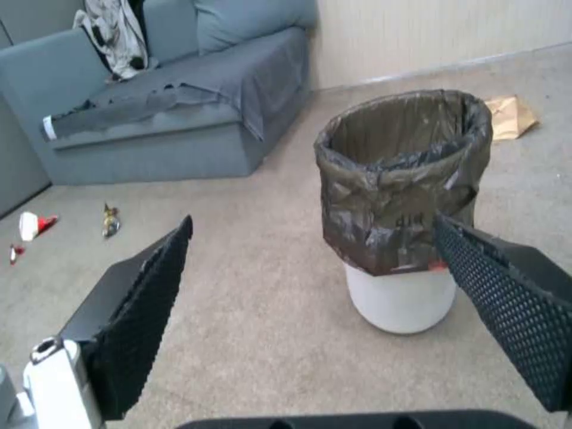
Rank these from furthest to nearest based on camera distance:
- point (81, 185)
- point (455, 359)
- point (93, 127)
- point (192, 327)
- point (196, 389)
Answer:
point (81, 185)
point (93, 127)
point (192, 327)
point (196, 389)
point (455, 359)

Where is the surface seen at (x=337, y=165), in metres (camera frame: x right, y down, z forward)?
(0.079, -0.060, 0.440)

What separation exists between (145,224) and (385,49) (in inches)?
52.62

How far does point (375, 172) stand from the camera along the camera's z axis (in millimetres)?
403

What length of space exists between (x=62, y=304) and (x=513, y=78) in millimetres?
1727

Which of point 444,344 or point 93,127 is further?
point 93,127

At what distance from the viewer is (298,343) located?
1.854 feet

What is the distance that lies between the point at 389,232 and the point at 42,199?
6.498ft

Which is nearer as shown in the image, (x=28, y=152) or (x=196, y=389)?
(x=196, y=389)

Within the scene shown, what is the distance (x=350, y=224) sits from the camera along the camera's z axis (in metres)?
0.462

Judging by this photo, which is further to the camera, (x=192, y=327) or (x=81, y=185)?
(x=81, y=185)

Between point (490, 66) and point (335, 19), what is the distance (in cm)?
75.5

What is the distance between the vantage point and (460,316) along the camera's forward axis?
50.8 cm

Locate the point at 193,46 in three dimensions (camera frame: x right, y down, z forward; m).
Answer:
(-0.552, -0.788, 1.776)

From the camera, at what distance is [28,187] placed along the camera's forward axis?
1.740 meters

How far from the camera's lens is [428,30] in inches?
56.55

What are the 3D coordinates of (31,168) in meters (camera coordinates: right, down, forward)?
(-1.510, -0.231, 1.752)

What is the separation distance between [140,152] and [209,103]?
49.5cm

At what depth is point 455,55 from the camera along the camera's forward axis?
1440 mm

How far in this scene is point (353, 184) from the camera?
0.427 meters

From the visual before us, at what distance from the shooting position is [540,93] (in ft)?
3.305

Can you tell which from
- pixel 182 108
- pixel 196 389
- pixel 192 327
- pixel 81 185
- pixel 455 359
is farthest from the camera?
pixel 81 185

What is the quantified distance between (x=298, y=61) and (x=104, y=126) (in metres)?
0.962
